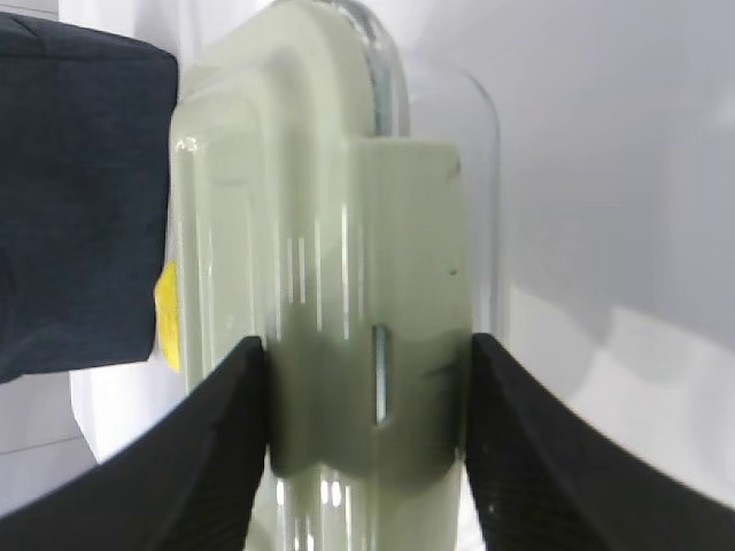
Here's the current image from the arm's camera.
Q: Compared with the spot at pixel [334, 281], is the spot at pixel [681, 350] closer to the camera? Yes or no?
A: no
Q: Compared with the spot at pixel [597, 449], is the spot at pixel [326, 488] closer to the camera? Yes or no?
A: no
Q: Compared with the spot at pixel [651, 153], is the spot at pixel [192, 410] closer to the camera? Yes or no?
A: yes
Q: The sage-green lid located at [323, 230] is how far from the camera? Give it in cm. Roughly is fine.
A: 10cm
Q: The spot at pixel [515, 493] — depth? Give it in cm. Roughly is fine.
A: 9cm
